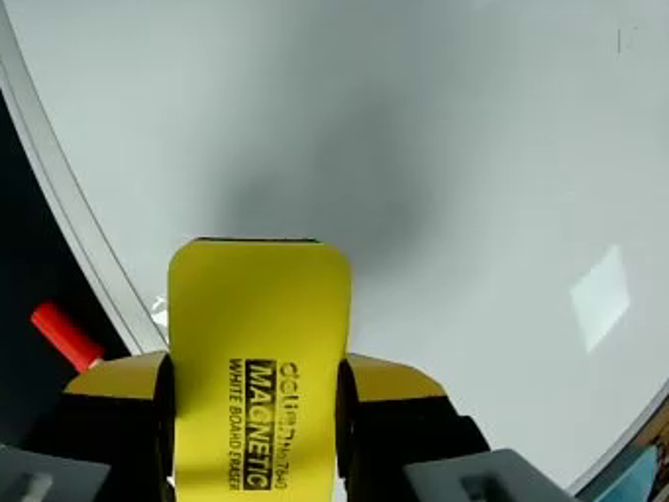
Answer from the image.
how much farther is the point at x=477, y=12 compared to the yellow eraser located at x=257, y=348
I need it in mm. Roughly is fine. 86
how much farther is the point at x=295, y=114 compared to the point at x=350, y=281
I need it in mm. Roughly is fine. 67
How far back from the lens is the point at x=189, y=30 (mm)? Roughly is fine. 161
